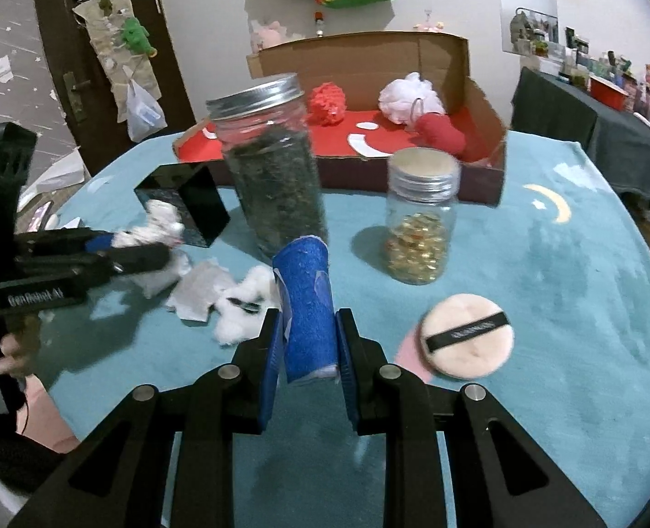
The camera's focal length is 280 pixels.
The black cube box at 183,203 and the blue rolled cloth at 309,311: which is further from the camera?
black cube box

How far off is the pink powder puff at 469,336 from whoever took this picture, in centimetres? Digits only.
13.5

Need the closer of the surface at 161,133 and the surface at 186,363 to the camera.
surface at 186,363

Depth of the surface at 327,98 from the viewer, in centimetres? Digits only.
35.9

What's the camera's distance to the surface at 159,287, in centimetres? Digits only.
19.3

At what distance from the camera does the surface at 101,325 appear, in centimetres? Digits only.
18.4

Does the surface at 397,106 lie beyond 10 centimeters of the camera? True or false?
True

